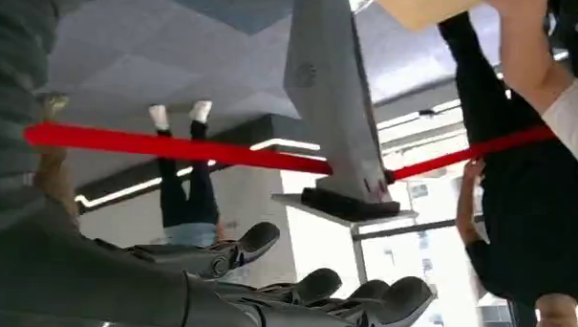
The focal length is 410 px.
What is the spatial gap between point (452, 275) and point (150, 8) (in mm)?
3131

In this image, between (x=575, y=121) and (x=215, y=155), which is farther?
(x=215, y=155)

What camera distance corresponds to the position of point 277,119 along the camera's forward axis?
3543mm

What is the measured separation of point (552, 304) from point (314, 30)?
1233mm

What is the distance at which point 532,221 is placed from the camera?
135.0 cm

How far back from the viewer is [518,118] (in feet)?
4.695

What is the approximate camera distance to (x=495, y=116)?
4.780ft

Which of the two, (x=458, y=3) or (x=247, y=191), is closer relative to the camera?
(x=458, y=3)

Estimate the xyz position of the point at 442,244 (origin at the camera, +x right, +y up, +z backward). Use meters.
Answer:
(1.392, -0.730, -3.612)

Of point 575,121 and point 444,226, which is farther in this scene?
point 444,226

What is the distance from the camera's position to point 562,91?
737 millimetres

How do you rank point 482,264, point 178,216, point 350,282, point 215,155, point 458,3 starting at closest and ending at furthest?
point 458,3 < point 215,155 < point 482,264 < point 178,216 < point 350,282

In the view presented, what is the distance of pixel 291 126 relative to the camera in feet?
11.998

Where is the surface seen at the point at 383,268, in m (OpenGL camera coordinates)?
(0.924, -1.022, -3.927)

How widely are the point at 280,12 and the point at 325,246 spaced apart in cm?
221.5

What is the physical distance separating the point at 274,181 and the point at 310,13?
6.906 feet

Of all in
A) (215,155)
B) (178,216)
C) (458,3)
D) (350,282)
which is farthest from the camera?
(350,282)

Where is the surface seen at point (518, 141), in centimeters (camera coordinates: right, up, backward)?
(79.3, 7.5, -137.7)

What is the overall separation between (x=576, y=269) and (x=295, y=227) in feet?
7.577

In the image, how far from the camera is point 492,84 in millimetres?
1494

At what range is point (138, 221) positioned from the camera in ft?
14.653

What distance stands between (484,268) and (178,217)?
2.008 meters

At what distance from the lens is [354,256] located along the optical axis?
401.2 centimetres
